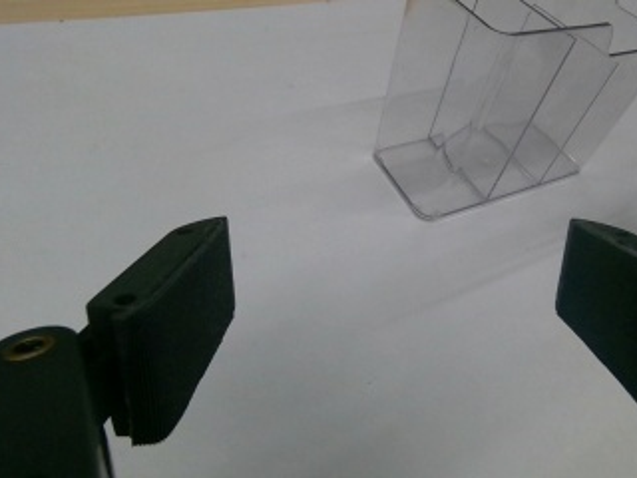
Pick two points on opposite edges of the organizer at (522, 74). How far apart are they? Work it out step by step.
Actual span ≈ 13.0 cm
Opposite edges: (385, 109), (626, 109)
Span in the image = 626 - 385 = 241 px
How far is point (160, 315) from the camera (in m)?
0.070
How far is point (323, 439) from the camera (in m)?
0.151
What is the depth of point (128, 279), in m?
0.073
